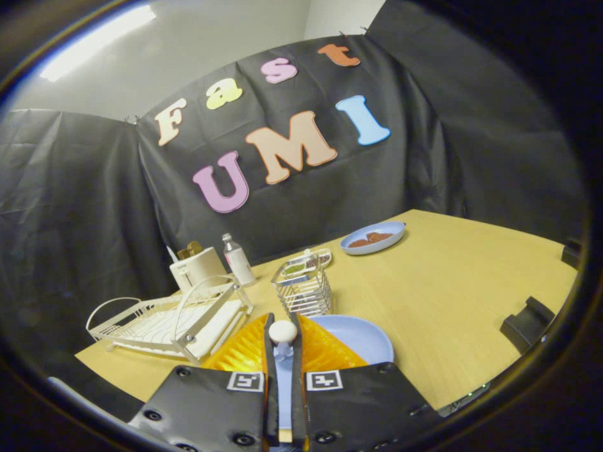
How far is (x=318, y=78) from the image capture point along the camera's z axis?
82.5 centimetres

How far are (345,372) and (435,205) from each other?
0.964m

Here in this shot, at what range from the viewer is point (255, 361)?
0.078 m

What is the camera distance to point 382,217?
0.882m

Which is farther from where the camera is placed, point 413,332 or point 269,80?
point 269,80

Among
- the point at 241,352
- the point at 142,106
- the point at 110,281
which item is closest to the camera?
the point at 241,352

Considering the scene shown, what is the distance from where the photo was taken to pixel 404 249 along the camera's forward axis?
1.596 ft

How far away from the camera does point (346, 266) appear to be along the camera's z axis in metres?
0.508

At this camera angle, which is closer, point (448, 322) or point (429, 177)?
point (448, 322)

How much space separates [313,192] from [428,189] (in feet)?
1.778

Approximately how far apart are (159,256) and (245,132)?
89.5cm

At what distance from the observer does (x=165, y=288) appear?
2.966 ft

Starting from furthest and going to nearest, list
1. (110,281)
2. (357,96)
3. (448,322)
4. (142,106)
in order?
1. (142,106)
2. (357,96)
3. (110,281)
4. (448,322)

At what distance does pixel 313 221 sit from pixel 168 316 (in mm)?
745

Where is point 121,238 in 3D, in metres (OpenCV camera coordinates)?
(-0.894, 0.062, 0.760)

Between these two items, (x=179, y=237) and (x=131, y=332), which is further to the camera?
(x=179, y=237)

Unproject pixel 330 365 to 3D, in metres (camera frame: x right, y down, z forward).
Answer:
(0.015, 0.074, 0.076)

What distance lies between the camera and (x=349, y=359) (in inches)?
3.16

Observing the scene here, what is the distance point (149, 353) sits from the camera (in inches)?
10.66

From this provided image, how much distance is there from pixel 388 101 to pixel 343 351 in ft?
3.601

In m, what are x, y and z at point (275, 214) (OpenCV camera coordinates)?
(-0.122, -0.065, 0.988)

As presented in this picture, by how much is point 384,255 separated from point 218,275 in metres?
0.545

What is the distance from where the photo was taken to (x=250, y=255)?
1042mm
